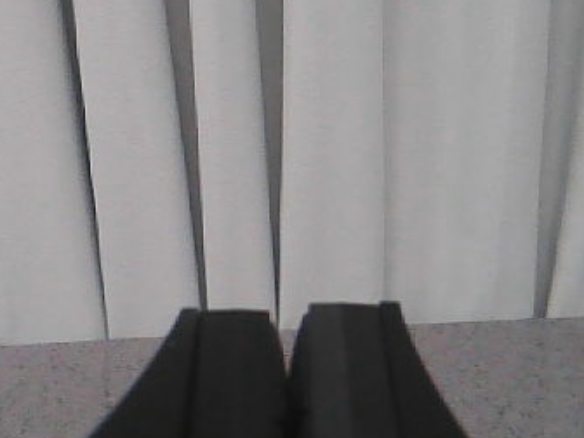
From the camera's viewpoint, the closer of the spot at pixel (351,418) and the spot at pixel (569,49) is the spot at pixel (351,418).
From the camera's viewpoint, the closer of the spot at pixel (424,28) and the spot at pixel (110,431) is the spot at pixel (110,431).
The spot at pixel (454,329) and the spot at pixel (424,28) sit about ten inches from each other.
The 3D distance between the spot at pixel (306,287) and the spot at pixel (379,232) comes to three inches.
The spot at pixel (306,287) has a depth from the camera of twenty-nine inches.
From the viewpoint of this photo, the spot at pixel (379,232) is twenty-eight inches away.
Along the camera's viewing axis, the spot at pixel (454,329) is twenty-nine inches out.
